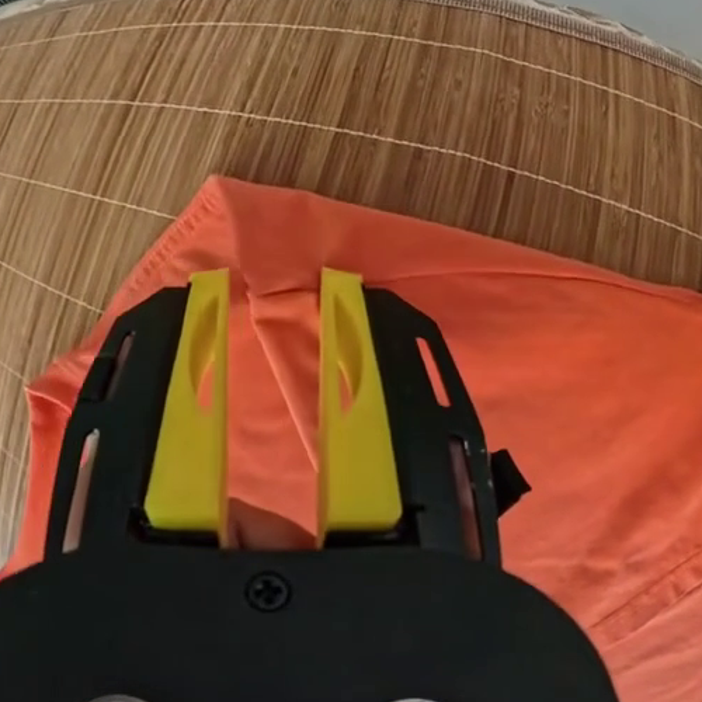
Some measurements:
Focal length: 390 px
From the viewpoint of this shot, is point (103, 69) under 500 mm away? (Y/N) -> Y
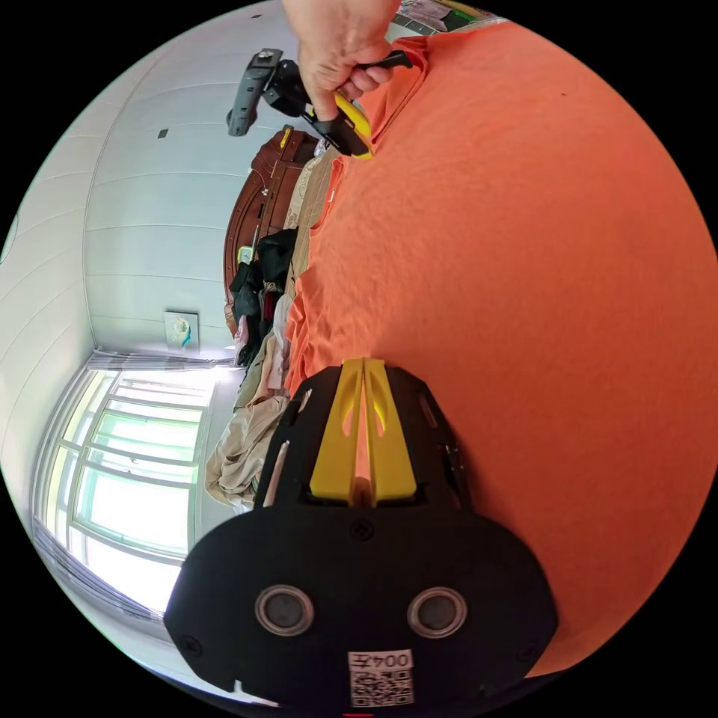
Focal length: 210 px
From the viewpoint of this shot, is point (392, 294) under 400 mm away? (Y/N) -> Y
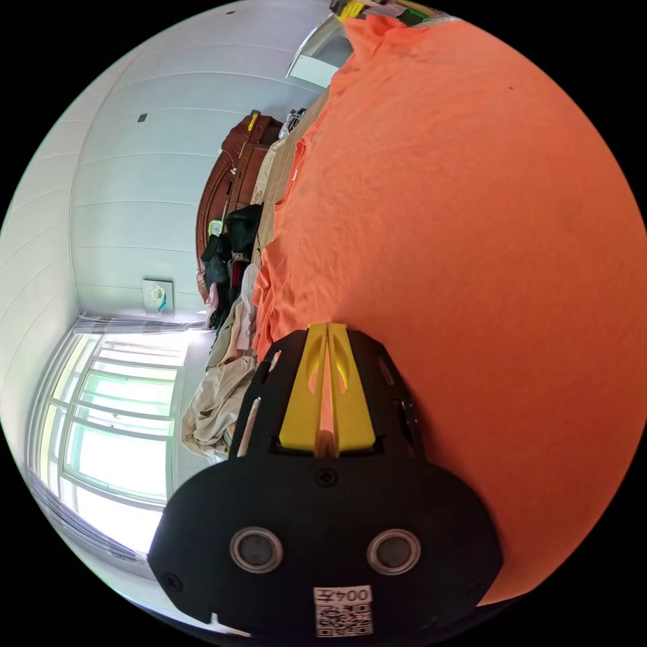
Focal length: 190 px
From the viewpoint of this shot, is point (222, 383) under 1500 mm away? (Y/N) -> Y
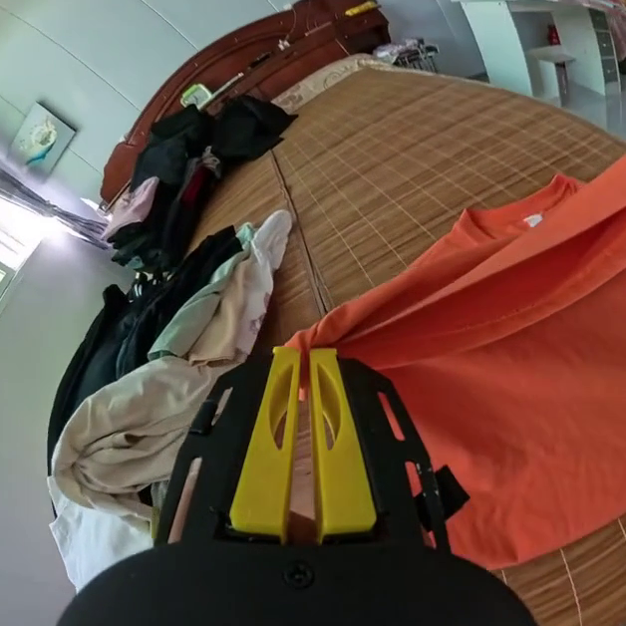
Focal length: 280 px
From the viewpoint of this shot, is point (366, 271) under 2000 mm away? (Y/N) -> Y
